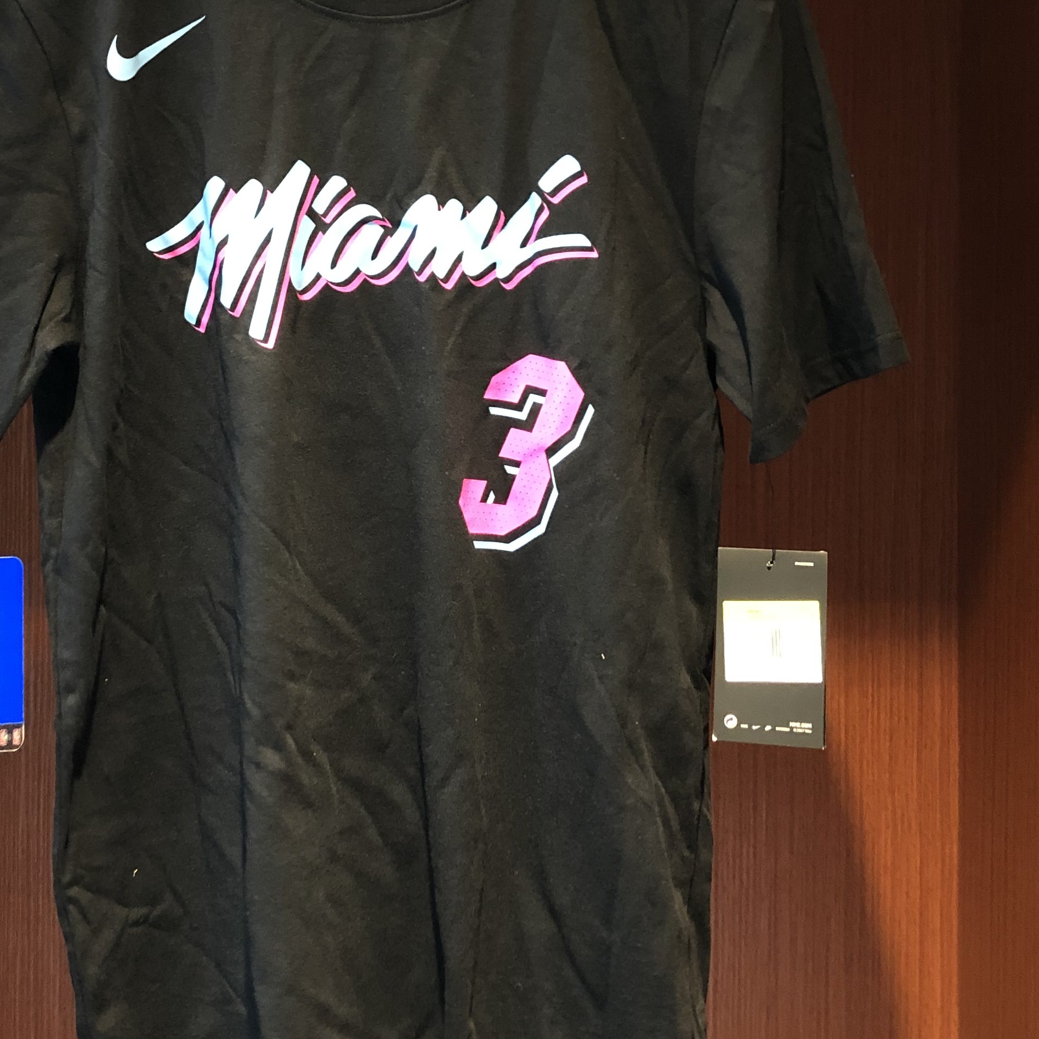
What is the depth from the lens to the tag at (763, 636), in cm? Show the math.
Edges: (770, 550), (768, 745)
Actual span parallel to the image plane ~ 10.3 cm
Apparent span = sqrt((770 - 768)**2 + (745 - 550)**2) = 195 px
Focal length ~ 1790 px
Distance = focal length * actual span / apparent span = 1790 * 10.3 / 195 = 94.5 cm
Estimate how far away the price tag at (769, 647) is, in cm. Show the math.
Edges: (773, 549), (767, 745)
Actual span parallel to the image plane ~ 10.3 cm
Apparent span = sqrt((773 - 767)**2 + (745 - 549)**2) = 196 px
Distance = focal length * actual span / apparent span = 1790 * 10.3 / 196 = 94.1 cm
